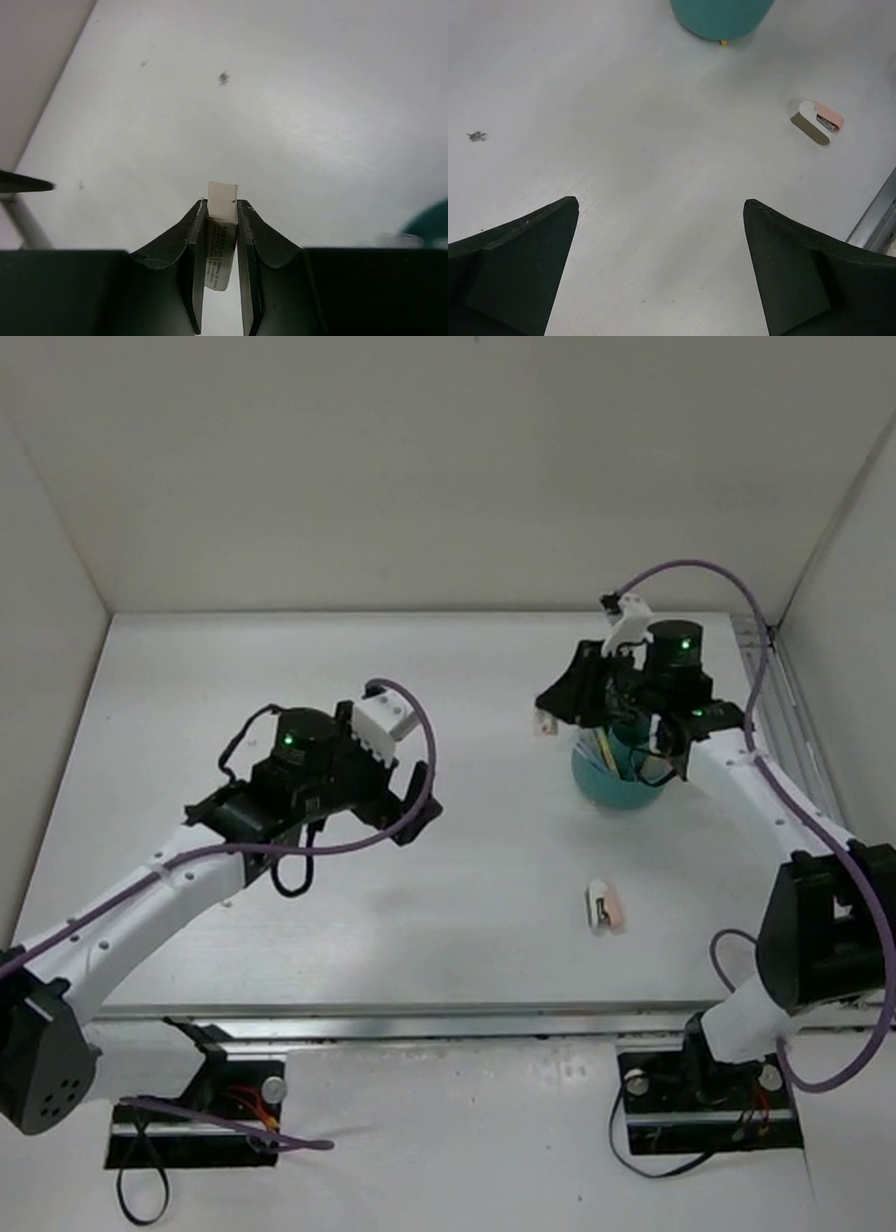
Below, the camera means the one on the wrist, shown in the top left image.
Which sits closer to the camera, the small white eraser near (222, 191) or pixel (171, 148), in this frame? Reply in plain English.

The small white eraser near (222, 191), by the look of it.

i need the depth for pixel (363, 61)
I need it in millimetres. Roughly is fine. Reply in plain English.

325 mm from the camera.

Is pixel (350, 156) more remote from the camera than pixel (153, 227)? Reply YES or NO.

NO.

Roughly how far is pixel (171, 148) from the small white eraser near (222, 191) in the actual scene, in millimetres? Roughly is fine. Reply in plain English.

Approximately 316 mm.

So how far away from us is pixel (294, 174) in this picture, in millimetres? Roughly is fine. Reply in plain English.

Roughly 336 mm.

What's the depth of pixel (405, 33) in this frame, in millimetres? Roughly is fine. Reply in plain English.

309 mm, roughly.

